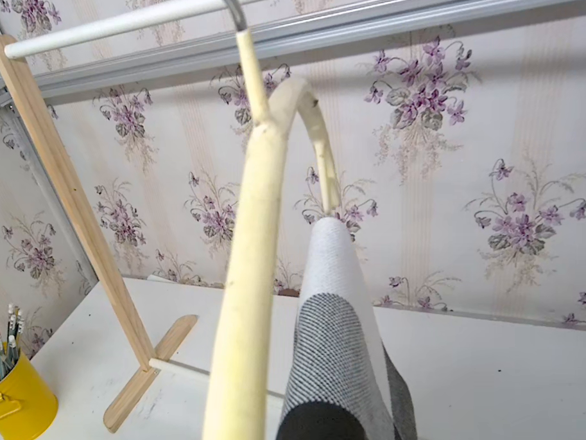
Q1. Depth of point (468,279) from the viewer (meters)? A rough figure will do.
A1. Around 0.67 meters.

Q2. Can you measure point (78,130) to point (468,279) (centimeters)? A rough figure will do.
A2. Around 68 centimeters.

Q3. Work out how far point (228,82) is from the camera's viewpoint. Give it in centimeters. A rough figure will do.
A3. Around 64 centimeters.

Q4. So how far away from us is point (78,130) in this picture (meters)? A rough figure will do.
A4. Around 0.76 meters.

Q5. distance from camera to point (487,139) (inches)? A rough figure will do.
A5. Around 23 inches.

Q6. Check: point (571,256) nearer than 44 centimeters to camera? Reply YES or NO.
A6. NO.

